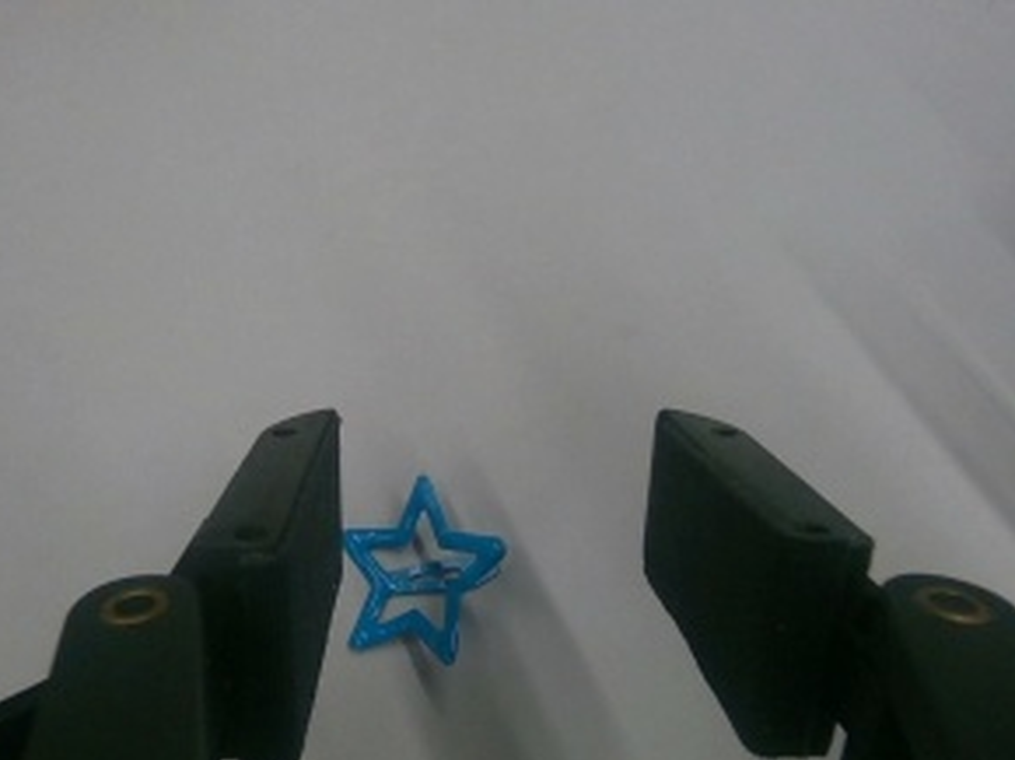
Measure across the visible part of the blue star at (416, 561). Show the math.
Physical size ≈ 2.7 cm
Opposite edges: (374, 647), (443, 509)
Size in the image = √((443 − 374)² + (647 − 509)²) = 154 px
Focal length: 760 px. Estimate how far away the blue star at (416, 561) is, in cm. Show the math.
Distance = focal length × physical size / size in the image = 760 × 2.7 / 154 = 13.3 cm
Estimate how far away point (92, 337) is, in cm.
15.6
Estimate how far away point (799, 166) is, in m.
0.169
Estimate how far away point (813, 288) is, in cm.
15.6
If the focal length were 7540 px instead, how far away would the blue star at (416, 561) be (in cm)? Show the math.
Distance = focal length × physical size / size in the image = 7540 × 2.7 / 154 = 132.2 cm
